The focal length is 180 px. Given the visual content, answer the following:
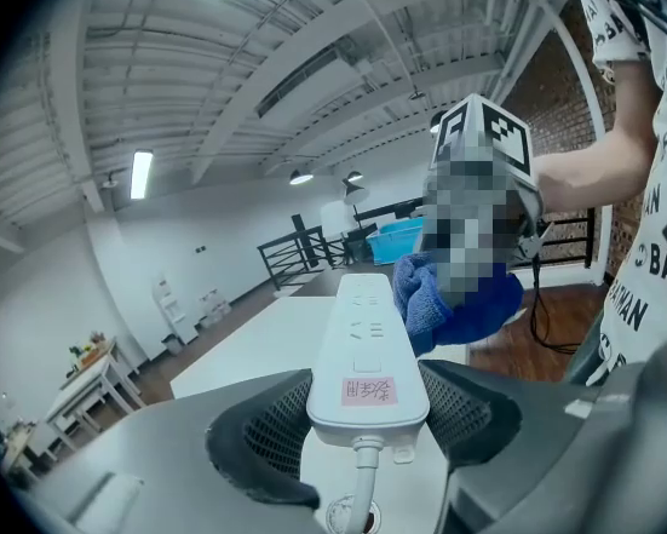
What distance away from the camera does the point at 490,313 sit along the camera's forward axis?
0.13m

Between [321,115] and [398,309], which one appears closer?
[398,309]

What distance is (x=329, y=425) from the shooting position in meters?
0.07

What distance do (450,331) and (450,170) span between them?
0.480 feet

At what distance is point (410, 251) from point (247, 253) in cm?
413.4

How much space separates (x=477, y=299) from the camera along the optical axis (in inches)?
4.94

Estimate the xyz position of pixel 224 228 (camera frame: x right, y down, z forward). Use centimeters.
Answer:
(-243.4, -85.0, 379.5)

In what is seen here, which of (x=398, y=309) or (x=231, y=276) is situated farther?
(x=231, y=276)

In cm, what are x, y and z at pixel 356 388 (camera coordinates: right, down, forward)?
(1.1, 6.6, 8.8)

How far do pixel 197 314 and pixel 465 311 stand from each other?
434.1 centimetres

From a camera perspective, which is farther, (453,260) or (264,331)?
(264,331)

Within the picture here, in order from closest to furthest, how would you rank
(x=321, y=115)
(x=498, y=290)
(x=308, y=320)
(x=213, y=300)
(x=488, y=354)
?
(x=498, y=290)
(x=308, y=320)
(x=488, y=354)
(x=321, y=115)
(x=213, y=300)

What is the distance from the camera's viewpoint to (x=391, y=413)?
71mm

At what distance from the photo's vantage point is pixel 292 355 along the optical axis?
1.487ft

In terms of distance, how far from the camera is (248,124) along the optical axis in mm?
2424

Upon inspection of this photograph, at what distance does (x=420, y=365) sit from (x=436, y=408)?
0.089 ft

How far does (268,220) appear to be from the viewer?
4.49 meters

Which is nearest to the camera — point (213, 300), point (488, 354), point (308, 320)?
point (308, 320)

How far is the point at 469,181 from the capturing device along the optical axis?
11.8 cm

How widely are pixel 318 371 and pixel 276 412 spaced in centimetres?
3.7

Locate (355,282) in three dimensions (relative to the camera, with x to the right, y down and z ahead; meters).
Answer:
(0.022, 0.016, 0.183)

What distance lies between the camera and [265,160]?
416.7 cm

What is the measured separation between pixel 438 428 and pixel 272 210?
16.535 feet
